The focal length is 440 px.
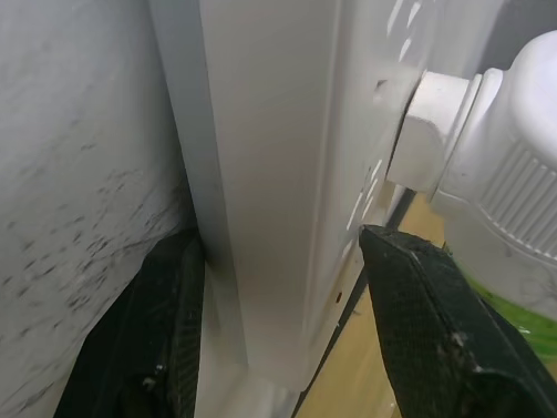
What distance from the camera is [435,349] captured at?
6.6 cm

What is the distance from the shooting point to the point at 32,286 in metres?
0.063

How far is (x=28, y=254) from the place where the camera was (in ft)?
0.198

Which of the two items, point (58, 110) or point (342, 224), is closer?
point (58, 110)

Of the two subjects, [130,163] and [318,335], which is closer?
[130,163]

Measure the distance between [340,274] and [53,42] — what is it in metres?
0.080

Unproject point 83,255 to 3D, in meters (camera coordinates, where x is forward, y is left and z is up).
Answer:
(0.069, 0.032, -0.008)

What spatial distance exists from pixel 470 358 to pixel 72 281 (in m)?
0.061

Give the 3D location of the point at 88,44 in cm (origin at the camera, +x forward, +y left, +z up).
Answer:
(6.0, 2.7, 2.3)

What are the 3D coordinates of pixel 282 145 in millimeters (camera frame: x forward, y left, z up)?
(63, -1, 9)

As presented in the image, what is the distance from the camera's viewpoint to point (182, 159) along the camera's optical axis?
0.079m

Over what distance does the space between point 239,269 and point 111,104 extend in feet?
0.141

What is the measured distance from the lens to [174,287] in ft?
0.233

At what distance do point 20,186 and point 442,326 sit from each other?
0.202 feet

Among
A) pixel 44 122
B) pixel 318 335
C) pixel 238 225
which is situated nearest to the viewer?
pixel 44 122

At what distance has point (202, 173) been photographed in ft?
0.241

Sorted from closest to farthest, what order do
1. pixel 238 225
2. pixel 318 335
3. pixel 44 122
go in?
pixel 44 122 → pixel 238 225 → pixel 318 335

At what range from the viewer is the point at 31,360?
0.069 meters

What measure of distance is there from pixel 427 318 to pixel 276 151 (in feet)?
0.112

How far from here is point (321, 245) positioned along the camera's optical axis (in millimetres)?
77

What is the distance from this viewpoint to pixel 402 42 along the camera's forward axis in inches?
3.23

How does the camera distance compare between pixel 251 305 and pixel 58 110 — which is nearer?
pixel 58 110

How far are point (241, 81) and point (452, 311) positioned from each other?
45 millimetres
